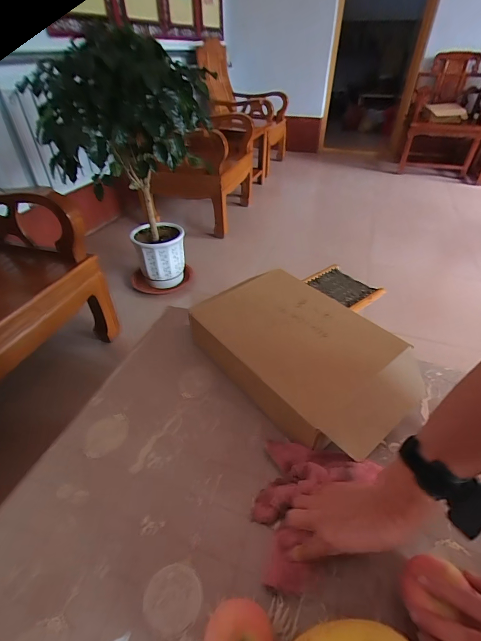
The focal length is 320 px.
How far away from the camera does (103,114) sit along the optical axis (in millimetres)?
1165

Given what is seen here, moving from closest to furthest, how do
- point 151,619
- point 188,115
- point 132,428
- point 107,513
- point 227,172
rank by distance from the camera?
point 151,619
point 107,513
point 132,428
point 188,115
point 227,172

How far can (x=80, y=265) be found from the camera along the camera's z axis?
1.17 m

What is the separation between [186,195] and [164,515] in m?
2.10

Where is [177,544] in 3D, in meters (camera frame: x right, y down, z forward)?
(-0.086, 0.304, 0.437)

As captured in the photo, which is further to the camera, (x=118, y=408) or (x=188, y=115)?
(x=188, y=115)

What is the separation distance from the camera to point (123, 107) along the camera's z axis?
1144 millimetres

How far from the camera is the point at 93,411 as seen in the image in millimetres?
603

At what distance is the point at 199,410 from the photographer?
60.4cm

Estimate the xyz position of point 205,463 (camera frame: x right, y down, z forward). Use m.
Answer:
(-0.057, 0.233, 0.525)

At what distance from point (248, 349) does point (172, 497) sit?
268 millimetres

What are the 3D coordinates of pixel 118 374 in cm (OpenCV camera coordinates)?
(-25.7, 11.3, 68.0)

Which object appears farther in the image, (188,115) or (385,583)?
(188,115)

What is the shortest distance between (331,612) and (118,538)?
28.7 centimetres

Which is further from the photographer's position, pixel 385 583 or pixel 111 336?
pixel 111 336

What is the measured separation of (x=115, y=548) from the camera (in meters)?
0.43

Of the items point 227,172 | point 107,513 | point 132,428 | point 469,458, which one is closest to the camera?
point 469,458

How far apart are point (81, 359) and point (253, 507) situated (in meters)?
1.19

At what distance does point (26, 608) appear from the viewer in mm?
386

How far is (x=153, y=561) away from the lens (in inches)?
16.65

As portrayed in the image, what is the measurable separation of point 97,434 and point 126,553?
0.657ft

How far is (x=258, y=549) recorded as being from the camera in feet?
1.42

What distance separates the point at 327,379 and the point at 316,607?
298mm
